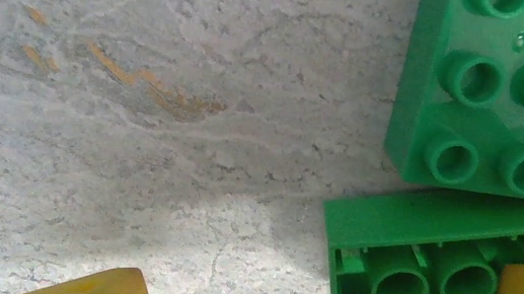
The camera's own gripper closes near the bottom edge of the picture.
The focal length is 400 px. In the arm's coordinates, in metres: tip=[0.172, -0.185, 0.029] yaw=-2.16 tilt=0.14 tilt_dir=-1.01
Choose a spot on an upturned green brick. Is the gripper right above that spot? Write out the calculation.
Upturned green brick: pixel (432, 281)
Spot straight below the gripper: (315, 245)
Gap right in the picture ≈ 0.028 m
Gap up in the picture ≈ -0.002 m
Picture right, in the arm's axes = (cos(yaw), sin(yaw)) = (cos(-2.16), sin(-2.16)) = (-0.556, -0.831)
Picture up, in the arm's axes = (-sin(yaw), cos(yaw)) = (0.831, -0.556)
Move = gap right * picture right + gap up * picture up = 0.028 * (-0.556, -0.831) + (-0.002) * (0.831, -0.556) = (-0.017, -0.022) m
Goal = tip + move = (0.172, -0.185) + (-0.017, -0.022) = (0.155, -0.207) m
Length of the move = sqrt((-0.017)^2 + (-0.022)^2) = 0.028 m
Lined up (within 0.02 m)? 0.028 >= 0.02, so no
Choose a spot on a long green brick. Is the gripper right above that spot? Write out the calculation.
Long green brick: pixel (513, 48)
Spot straight below the gripper: (315, 245)
Gap right in the picture ≈ 0.035 m
Gap up in the picture ≈ 0.055 m
Picture right, in the arm's axes = (cos(yaw), sin(yaw)) = (cos(-2.16), sin(-2.16)) = (-0.556, -0.831)
Picture up, in the arm's axes = (-sin(yaw), cos(yaw)) = (0.831, -0.556)
Move = gap right * picture right + gap up * picture up = 0.035 * (-0.556, -0.831) + 0.055 * (0.831, -0.556) = (0.026, -0.060) m
Goal = tip + move = (0.172, -0.185) + (0.026, -0.060) = (0.198, -0.245) m
Length of the move = sqrt(0.026^2 + (-0.060)^2) = 0.065 m
Lined up (within 0.02 m)? 0.065 >= 0.02, so no
